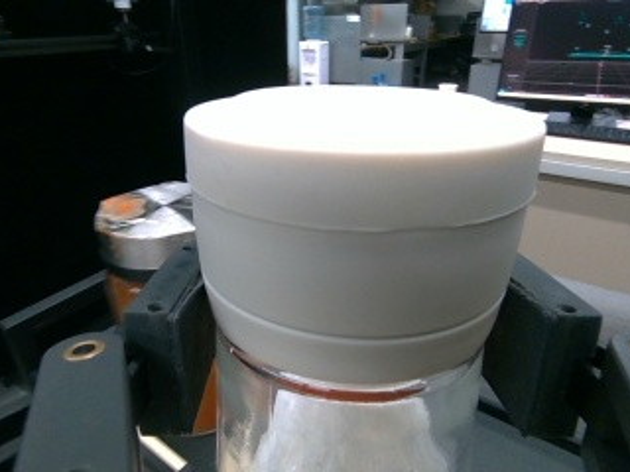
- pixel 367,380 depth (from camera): 7.1 cm
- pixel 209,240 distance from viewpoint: 7.1 cm
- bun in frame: No
